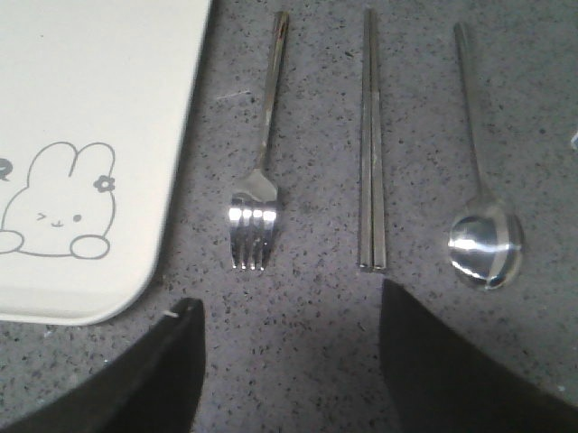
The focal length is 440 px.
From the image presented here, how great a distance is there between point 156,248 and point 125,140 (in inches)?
3.08

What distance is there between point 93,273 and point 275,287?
94 millimetres

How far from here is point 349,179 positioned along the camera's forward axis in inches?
9.86

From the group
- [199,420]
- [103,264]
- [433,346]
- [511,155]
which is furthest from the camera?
[511,155]

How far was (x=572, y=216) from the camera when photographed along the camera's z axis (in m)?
0.238

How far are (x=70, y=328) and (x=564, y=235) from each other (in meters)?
0.254

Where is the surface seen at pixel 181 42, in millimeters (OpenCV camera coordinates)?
(-70, -109, 298)

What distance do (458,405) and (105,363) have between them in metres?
0.185

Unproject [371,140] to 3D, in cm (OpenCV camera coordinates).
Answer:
(5.0, -3.8, 26.0)

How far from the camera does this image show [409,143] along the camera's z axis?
260 millimetres

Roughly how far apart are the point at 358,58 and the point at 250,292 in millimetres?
167

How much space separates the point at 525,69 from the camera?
28.2cm

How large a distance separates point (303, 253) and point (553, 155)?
0.153 m

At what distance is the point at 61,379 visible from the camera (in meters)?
0.209

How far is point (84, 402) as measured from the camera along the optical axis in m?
0.069

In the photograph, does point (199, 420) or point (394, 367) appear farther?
point (199, 420)

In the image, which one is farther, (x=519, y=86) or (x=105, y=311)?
(x=519, y=86)

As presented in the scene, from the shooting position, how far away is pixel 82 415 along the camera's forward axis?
66 millimetres

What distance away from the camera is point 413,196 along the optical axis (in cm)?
24.5

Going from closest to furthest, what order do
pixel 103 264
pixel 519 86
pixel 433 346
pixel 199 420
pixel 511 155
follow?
pixel 433 346 → pixel 199 420 → pixel 103 264 → pixel 511 155 → pixel 519 86

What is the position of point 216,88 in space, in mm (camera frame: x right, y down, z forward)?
(-44, -74, 282)

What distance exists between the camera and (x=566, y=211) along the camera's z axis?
239mm

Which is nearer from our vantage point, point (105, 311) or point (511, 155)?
point (105, 311)
